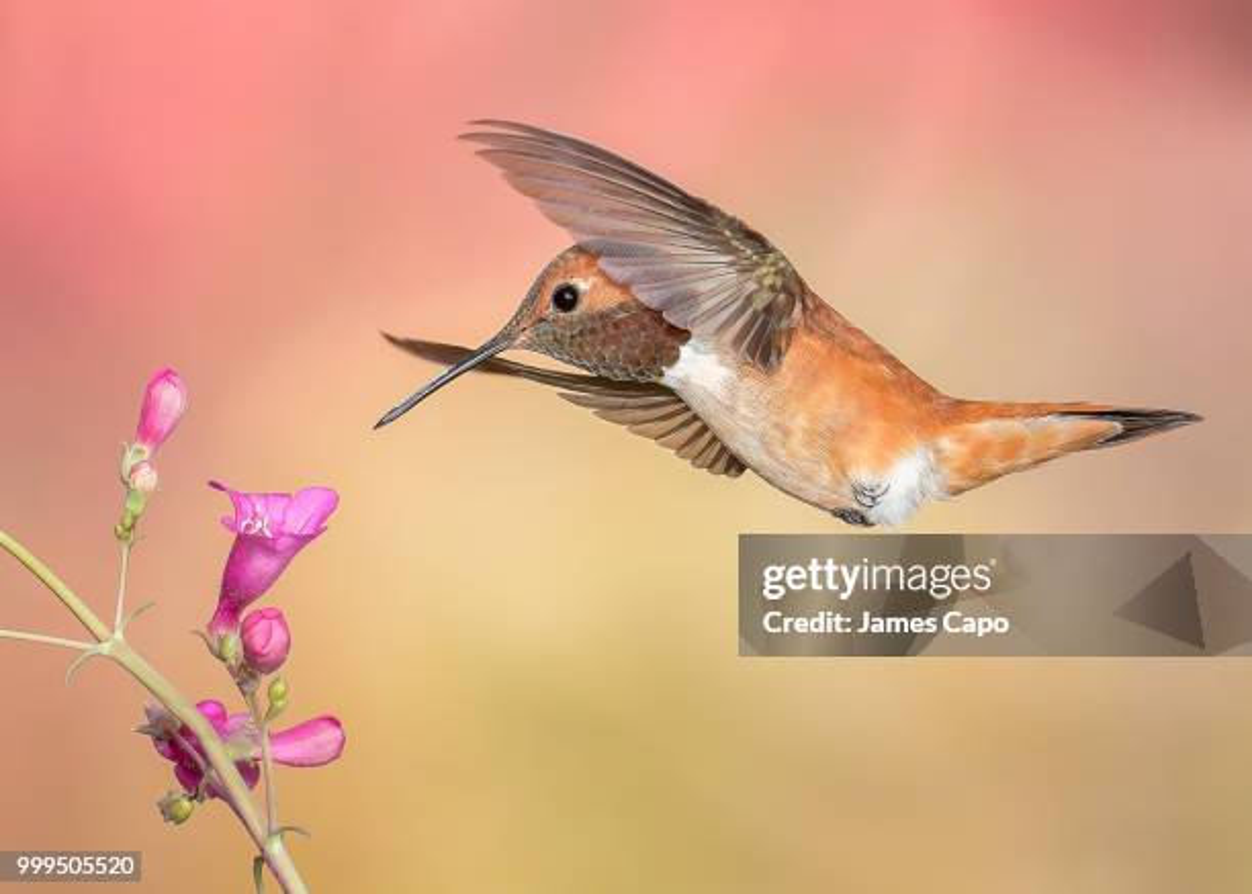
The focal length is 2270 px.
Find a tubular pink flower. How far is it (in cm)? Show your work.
Location: (236, 733)
Endpoints: (154, 745), (344, 741)
Apparent span = √((344 − 154)² + (745 − 741)²) = 190 px
Real span ≈ 1.8 cm
Depth = focal length × real span ÷ apparent span = 2270 × 1.8 ÷ 190 = 21.5 cm
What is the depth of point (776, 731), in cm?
30.3
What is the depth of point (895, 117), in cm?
30.3
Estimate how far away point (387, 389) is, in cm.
30.5
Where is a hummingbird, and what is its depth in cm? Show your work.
Location: (743, 348)
Endpoints: (467, 140), (1191, 422)
Apparent span = √((1191 − 467)² + (422 − 140)²) = 777 px
Real span ≈ 8.7 cm
Depth = focal length × real span ÷ apparent span = 2270 × 8.7 ÷ 777 = 25.4 cm
